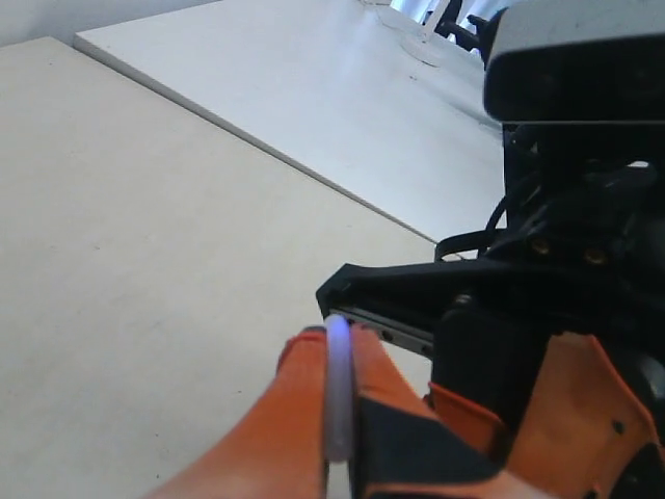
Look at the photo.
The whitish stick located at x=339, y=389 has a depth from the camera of 0.09 meters.
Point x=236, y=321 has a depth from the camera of 0.45 meters.
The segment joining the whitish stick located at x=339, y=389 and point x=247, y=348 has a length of 0.35 meters.
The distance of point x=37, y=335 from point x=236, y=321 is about 0.15 meters.
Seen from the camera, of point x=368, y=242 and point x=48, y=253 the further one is point x=368, y=242.
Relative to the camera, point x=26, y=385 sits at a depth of 0.35 meters.
